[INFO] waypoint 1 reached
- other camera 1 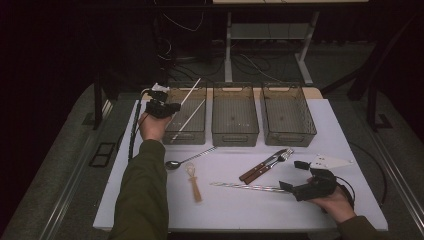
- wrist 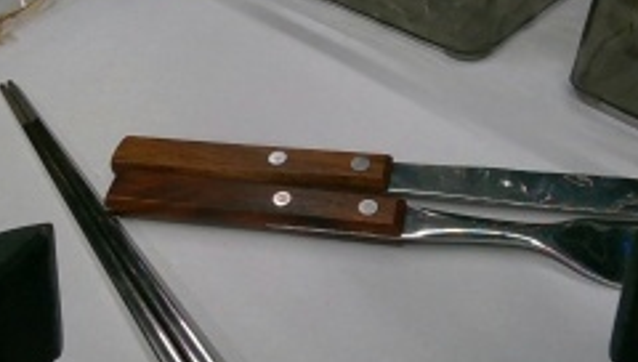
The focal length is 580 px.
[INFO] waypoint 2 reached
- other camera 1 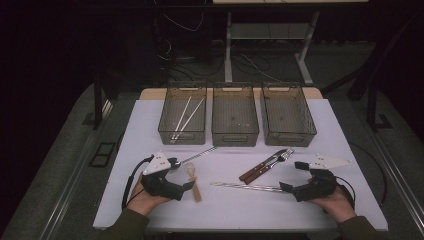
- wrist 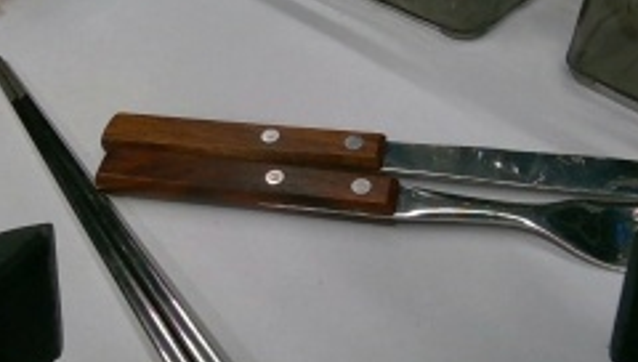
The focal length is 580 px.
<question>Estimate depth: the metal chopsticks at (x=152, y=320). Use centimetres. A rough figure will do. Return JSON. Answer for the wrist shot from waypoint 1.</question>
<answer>{"result_cm": 16}</answer>
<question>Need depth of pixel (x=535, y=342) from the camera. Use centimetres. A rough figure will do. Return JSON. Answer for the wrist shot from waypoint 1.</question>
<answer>{"result_cm": 15}</answer>
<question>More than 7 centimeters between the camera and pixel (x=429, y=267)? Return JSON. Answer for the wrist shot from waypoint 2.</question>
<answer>{"result": true}</answer>
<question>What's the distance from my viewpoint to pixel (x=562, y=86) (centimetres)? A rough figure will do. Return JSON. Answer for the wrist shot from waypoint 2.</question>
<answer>{"result_cm": 21}</answer>
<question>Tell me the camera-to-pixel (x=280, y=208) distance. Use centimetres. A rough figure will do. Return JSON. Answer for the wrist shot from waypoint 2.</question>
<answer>{"result_cm": 18}</answer>
